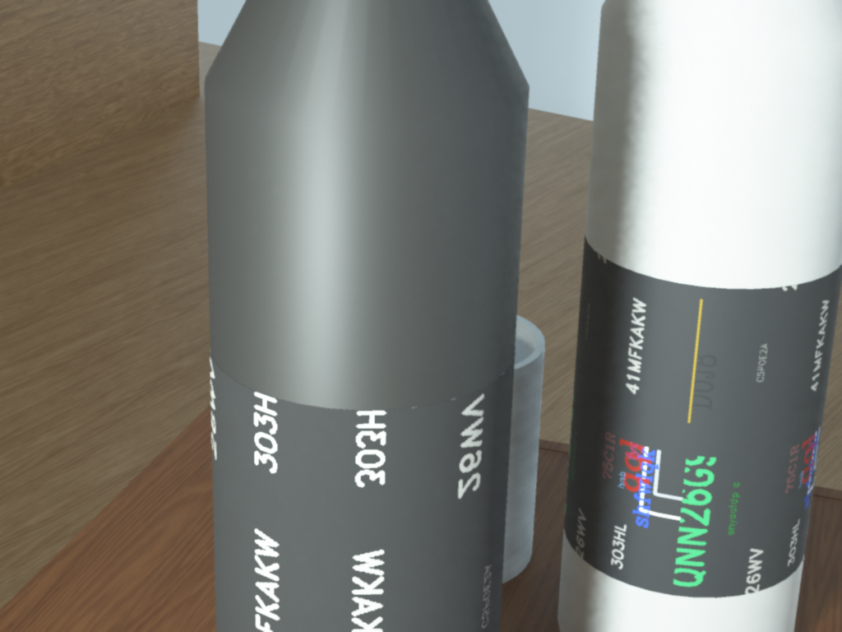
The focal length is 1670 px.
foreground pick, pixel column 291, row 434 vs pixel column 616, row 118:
Pixel column 291, row 434.
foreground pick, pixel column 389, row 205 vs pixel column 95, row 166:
Pixel column 389, row 205.
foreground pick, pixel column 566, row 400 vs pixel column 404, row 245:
Pixel column 404, row 245.
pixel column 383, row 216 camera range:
0.421 meters.
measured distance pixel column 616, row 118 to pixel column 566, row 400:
3.038 meters.
